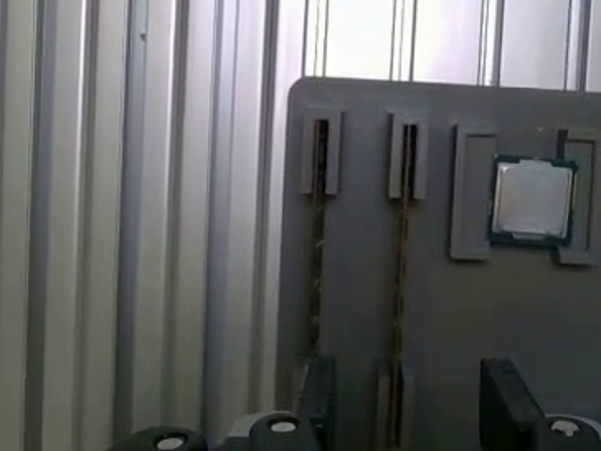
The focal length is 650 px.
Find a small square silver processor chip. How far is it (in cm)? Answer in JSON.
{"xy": [532, 207], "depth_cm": 27.7}
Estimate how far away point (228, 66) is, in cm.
29.0
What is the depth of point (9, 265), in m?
0.291
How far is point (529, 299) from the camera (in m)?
0.290
